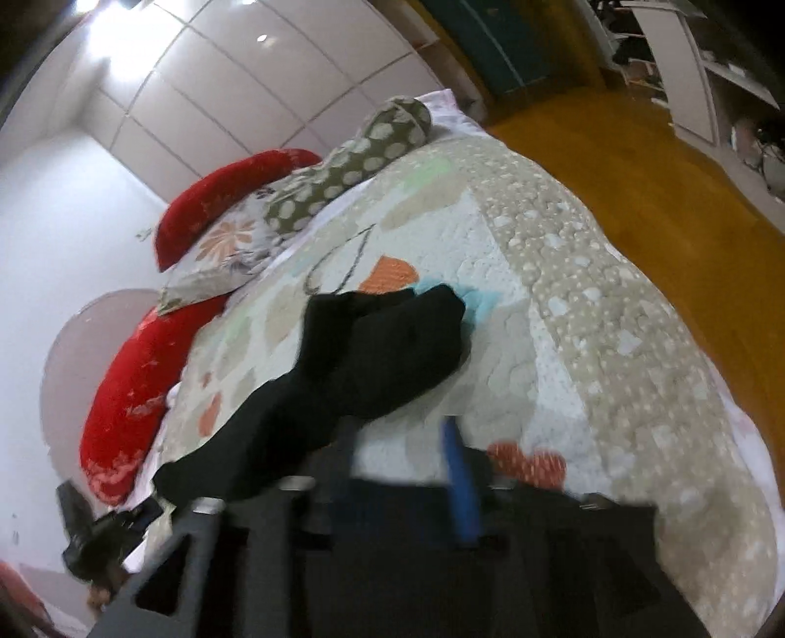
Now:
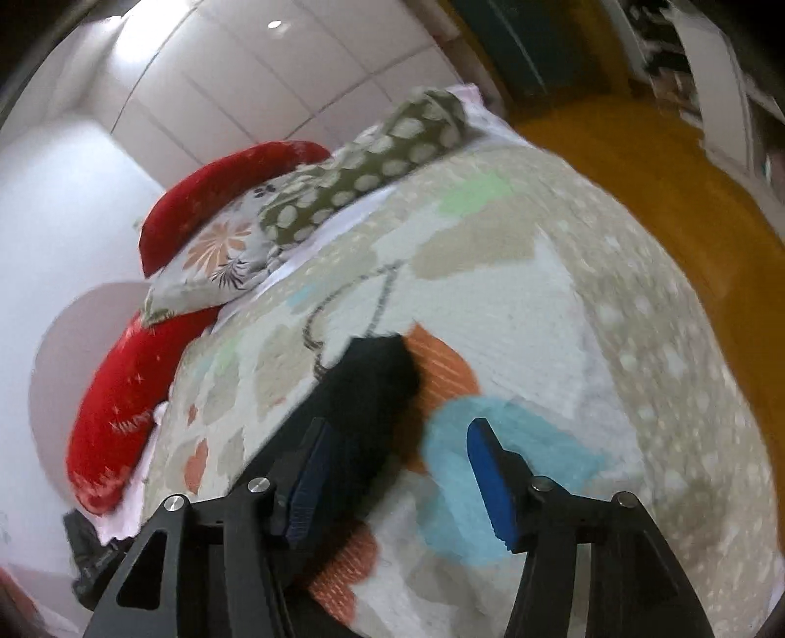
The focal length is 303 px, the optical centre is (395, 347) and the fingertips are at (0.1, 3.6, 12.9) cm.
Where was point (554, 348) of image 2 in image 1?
[465, 244]
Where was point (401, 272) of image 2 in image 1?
[373, 230]
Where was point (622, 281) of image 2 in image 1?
[517, 204]
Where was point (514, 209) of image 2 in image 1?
[453, 177]
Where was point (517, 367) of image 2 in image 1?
[442, 259]
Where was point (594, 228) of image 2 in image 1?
[507, 179]
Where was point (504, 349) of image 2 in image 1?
[435, 252]
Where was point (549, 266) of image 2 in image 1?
[467, 204]
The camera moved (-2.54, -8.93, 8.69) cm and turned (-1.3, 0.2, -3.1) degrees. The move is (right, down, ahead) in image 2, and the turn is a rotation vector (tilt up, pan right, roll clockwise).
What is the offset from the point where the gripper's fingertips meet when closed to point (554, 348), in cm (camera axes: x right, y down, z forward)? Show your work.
Match in image 1: (465, 244)
Lens distortion: too large to triangulate
Depth by eye ≈ 15.2 cm
Right of the camera ≈ 8.9 cm
Down from the camera ≈ 0.1 cm
From the fingertips = (right, down, depth) - fingertips = (8.9, 0.1, 15.2) - (0.1, 3.6, 12.9) = (8.8, -3.5, 2.3) cm
Between the fingers? no
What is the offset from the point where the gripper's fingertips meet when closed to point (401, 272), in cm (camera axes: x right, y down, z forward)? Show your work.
Match in image 1: (373, 230)
Lens distortion: too large to triangulate
Depth by eye ≈ 27.7 cm
Right of the camera ≈ 0.6 cm
Down from the camera ≈ -7.0 cm
From the fingertips = (right, down, depth) - fingertips = (0.6, -7.0, 27.7) - (0.1, 3.6, 12.9) = (0.5, -10.6, 14.8) cm
Between the fingers? no
